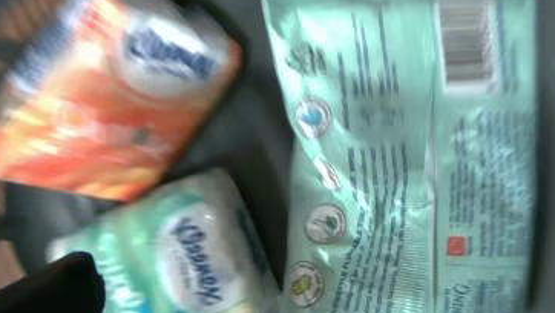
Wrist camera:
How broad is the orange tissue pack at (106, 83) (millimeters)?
about 57 mm
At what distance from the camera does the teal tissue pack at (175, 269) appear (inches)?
about 6 in
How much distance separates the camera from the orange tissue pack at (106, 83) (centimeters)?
about 15 cm
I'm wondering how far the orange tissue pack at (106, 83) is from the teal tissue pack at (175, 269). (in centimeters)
about 6 cm
